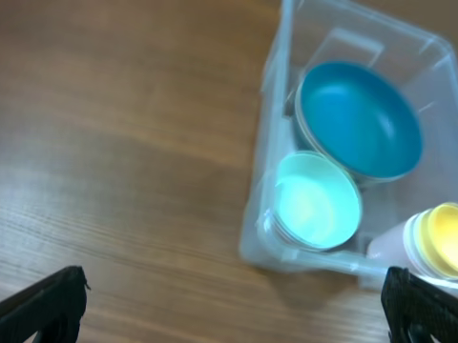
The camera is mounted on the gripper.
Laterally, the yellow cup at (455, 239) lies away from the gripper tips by 22.9 cm to the right.
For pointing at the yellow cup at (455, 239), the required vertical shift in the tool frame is down.
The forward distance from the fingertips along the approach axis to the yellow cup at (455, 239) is 18.7 cm.
